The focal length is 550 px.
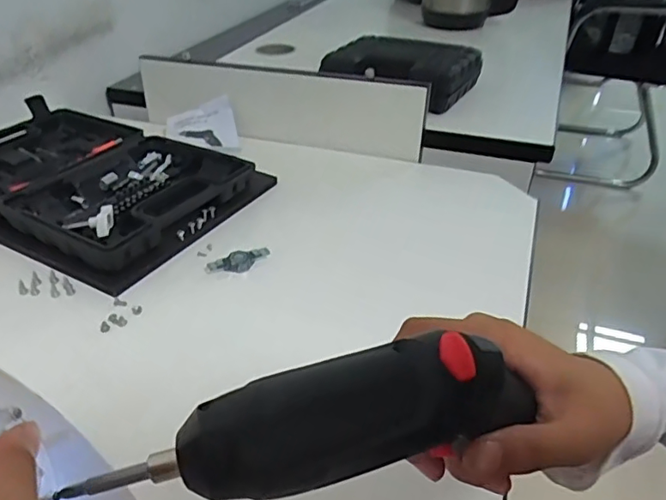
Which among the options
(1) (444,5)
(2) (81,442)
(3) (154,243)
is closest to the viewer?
(2) (81,442)

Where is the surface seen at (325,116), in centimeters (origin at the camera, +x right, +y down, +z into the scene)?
(-1.0, -16.7, 69.5)

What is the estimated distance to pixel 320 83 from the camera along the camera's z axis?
681 mm

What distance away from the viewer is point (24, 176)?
23.76 inches

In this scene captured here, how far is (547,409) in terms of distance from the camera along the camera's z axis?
0.233m

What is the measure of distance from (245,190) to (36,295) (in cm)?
23.0

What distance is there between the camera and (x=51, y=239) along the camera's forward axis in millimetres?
488

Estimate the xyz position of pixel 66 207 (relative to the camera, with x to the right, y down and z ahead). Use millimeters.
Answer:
(-270, -43, 545)

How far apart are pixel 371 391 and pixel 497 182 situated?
522 mm

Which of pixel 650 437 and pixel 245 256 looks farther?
pixel 245 256

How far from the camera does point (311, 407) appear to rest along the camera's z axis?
191 mm

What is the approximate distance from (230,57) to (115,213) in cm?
66.6

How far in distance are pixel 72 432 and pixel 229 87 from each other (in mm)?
559

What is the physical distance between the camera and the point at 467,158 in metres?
0.755

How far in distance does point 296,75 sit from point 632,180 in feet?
6.043

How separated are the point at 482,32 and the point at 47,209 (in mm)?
1056

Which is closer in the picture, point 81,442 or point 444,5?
point 81,442

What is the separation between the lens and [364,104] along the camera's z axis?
0.672 meters

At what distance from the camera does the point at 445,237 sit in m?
0.723

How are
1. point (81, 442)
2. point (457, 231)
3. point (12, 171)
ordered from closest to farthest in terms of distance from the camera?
point (81, 442) < point (12, 171) < point (457, 231)

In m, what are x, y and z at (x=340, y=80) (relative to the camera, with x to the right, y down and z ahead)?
(0.008, -0.202, 0.665)

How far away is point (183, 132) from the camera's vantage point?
72.3 centimetres

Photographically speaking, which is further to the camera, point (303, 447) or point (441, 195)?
point (441, 195)
